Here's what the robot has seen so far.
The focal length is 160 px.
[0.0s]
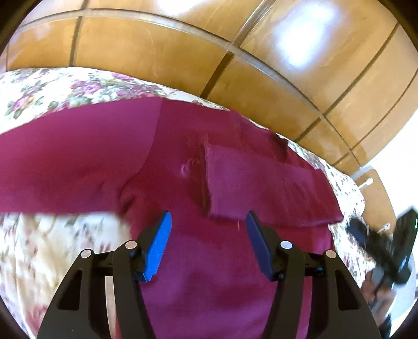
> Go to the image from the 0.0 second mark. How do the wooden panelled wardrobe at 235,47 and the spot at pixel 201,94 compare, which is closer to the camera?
the wooden panelled wardrobe at 235,47
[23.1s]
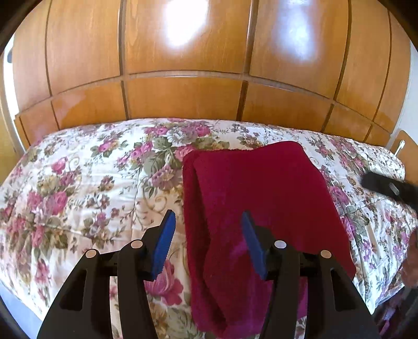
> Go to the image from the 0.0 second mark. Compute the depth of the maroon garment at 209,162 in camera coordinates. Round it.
approximately 0.19 metres
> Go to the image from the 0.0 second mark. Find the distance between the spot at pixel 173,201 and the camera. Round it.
approximately 0.16 metres
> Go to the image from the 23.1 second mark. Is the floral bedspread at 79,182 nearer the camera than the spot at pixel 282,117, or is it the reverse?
the floral bedspread at 79,182
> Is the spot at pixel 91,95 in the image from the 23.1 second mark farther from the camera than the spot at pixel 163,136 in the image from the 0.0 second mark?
yes
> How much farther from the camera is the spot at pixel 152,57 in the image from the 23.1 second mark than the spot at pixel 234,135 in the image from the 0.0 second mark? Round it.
0.11 metres
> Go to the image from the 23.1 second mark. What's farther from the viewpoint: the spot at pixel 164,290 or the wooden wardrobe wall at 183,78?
the wooden wardrobe wall at 183,78
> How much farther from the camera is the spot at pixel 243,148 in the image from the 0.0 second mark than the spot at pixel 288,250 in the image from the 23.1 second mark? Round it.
0.19 metres
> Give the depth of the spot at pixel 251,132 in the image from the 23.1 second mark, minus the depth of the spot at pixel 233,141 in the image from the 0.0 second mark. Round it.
0.16 metres
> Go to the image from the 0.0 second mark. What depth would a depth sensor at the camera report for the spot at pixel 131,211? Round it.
approximately 0.14 metres
